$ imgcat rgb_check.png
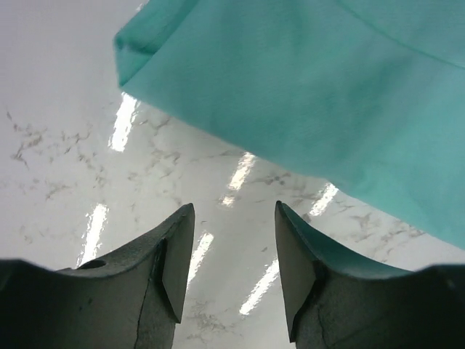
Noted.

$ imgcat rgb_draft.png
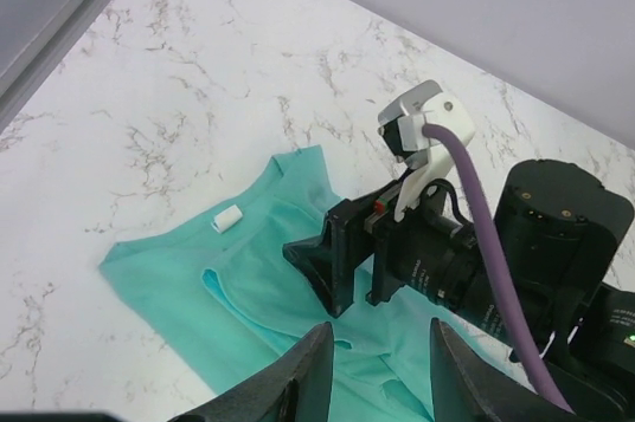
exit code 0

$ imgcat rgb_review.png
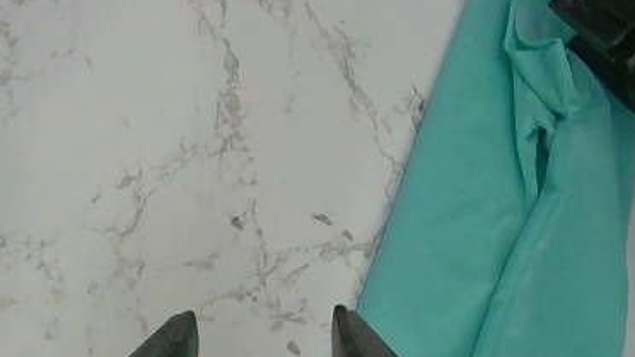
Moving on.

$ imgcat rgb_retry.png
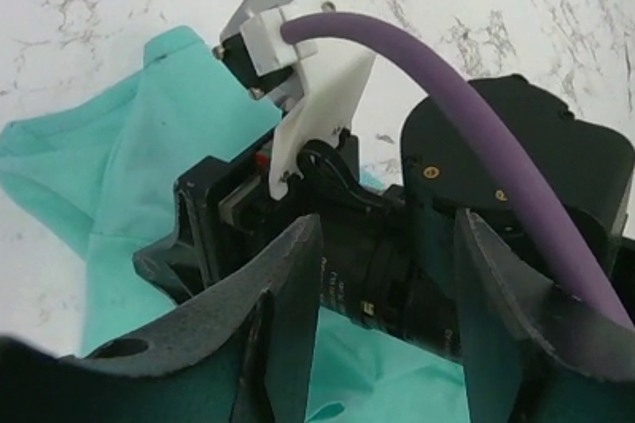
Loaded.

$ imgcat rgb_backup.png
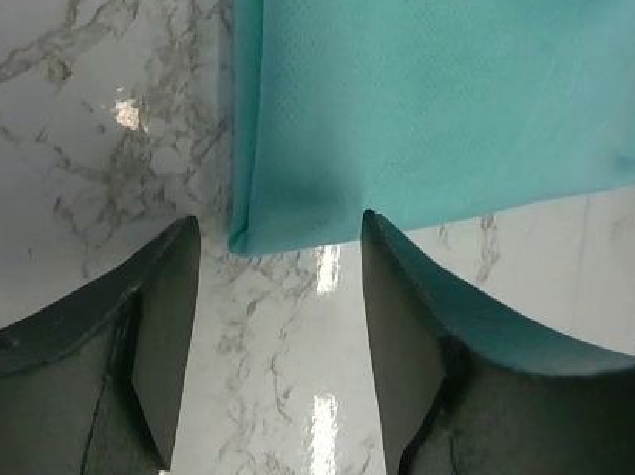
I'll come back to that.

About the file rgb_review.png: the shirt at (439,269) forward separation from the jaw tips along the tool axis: 205 mm.
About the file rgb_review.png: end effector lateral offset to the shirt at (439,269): 122 mm right.
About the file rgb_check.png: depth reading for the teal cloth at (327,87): 161 mm.
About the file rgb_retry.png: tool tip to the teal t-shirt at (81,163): 289 mm.
